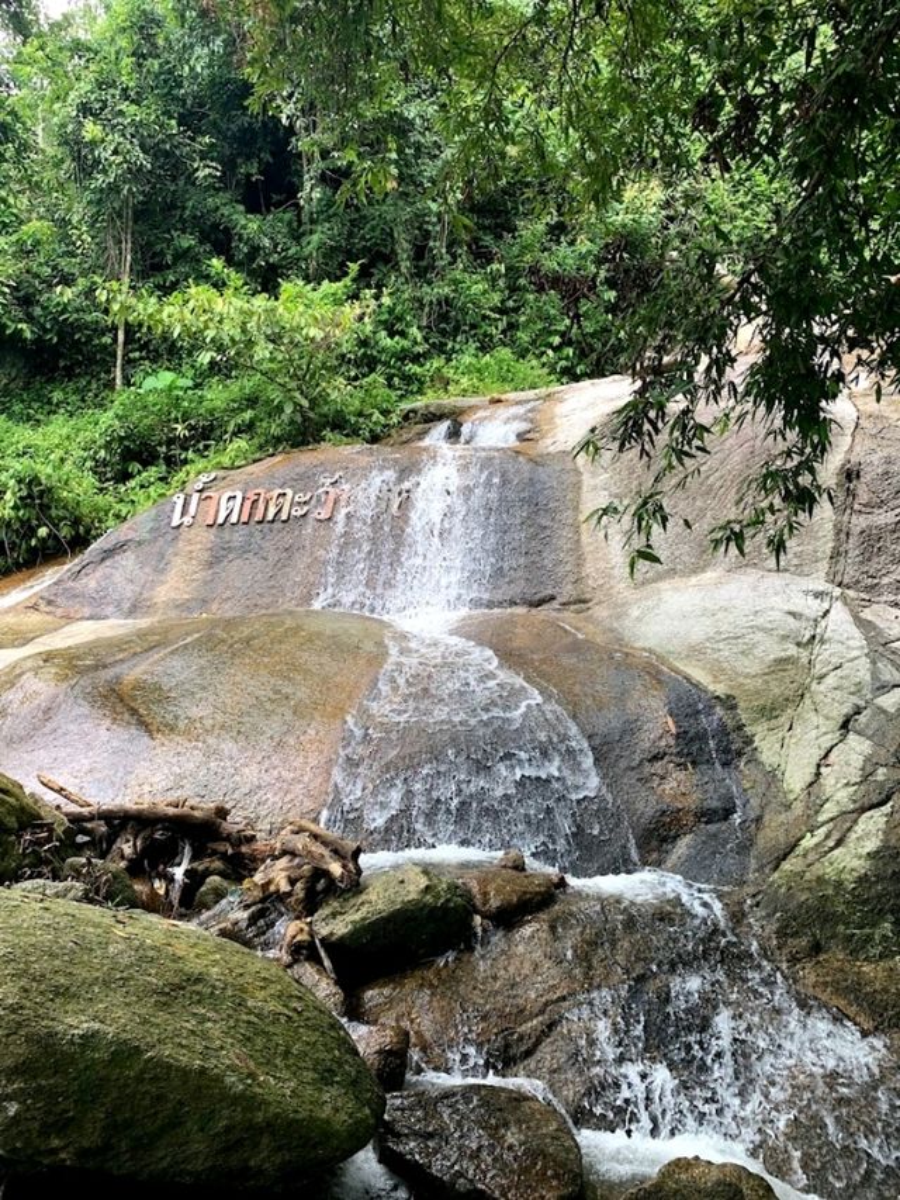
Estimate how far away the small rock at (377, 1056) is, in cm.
397.5
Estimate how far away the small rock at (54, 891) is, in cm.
446.9
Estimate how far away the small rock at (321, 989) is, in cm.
447.7
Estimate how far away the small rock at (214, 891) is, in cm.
549.6
